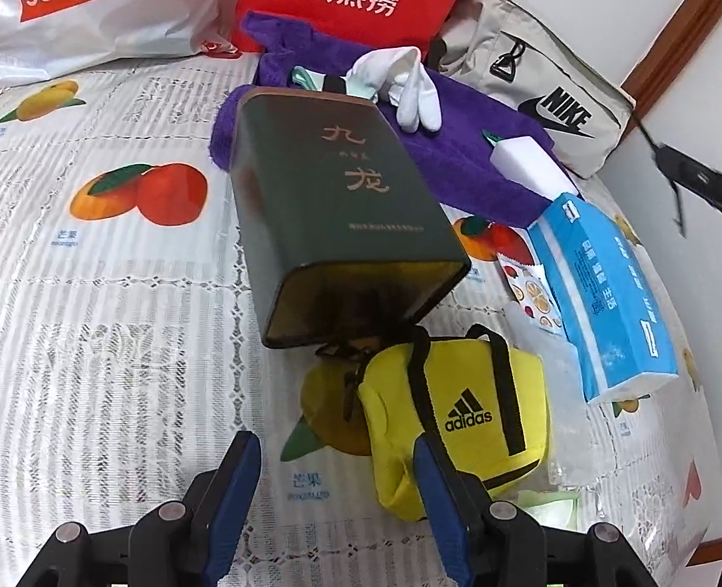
how far away is the surface at (321, 307) from the surface at (69, 412)
a: 81.4cm
b: 21.9cm
c: 42.2cm
d: 11.4cm
d: 11.4cm
How distant is the surface at (607, 239) from the surface at (315, 148)?
a: 23.2cm
b: 41.3cm
a: 23.2cm
Give the range difference of the surface at (379, 151) relative to the surface at (69, 412).
a: 9.2cm
b: 15.9cm
c: 3.1cm
d: 5.4cm
d: 5.4cm
